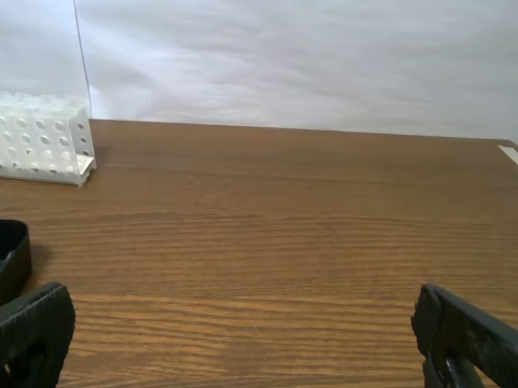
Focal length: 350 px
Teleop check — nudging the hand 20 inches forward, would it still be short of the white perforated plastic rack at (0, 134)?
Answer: no
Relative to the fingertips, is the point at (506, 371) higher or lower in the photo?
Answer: lower
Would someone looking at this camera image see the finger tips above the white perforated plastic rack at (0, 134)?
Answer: no
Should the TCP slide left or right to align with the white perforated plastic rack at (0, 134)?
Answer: left
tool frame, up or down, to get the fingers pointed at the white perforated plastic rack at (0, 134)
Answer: down
